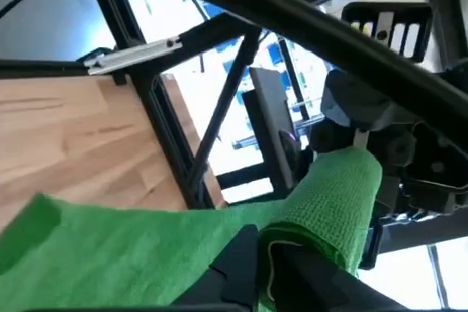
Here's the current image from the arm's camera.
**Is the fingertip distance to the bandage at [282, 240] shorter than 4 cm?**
Yes

